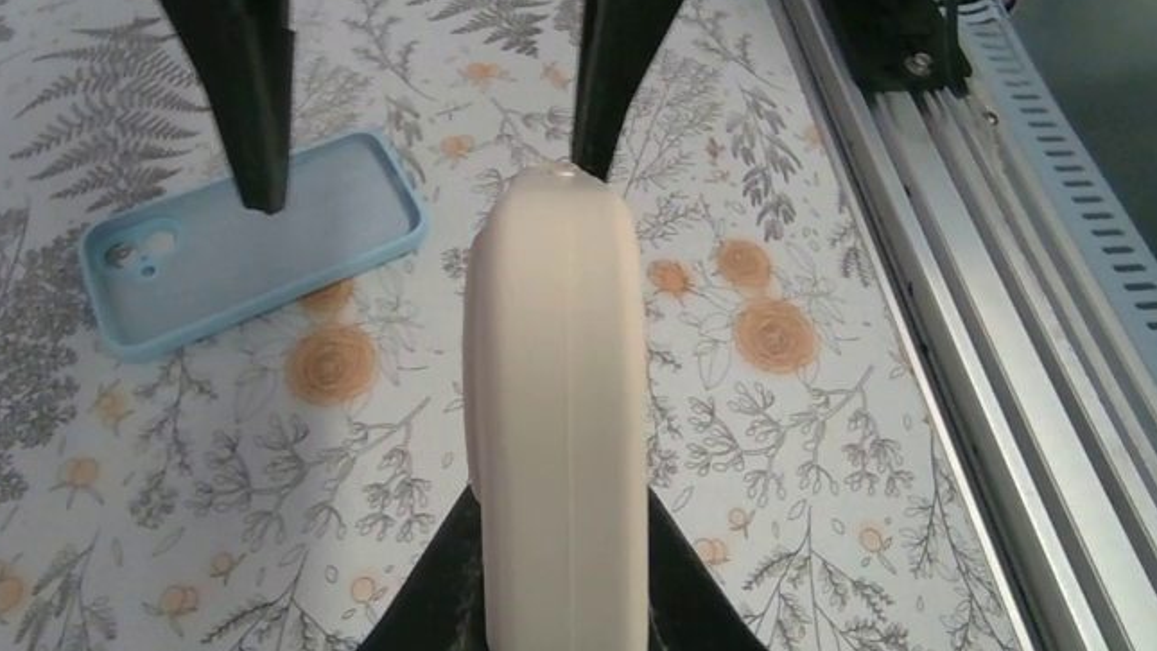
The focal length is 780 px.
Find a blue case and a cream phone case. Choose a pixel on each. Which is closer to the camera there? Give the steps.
Blue case: pixel (194, 262), depth ~ 36.5 cm
Cream phone case: pixel (553, 275), depth ~ 5.6 cm
Depths: 5.6 < 36.5
Closer to the camera: cream phone case
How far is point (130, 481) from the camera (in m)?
0.309
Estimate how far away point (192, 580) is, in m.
0.291
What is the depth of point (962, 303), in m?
0.382
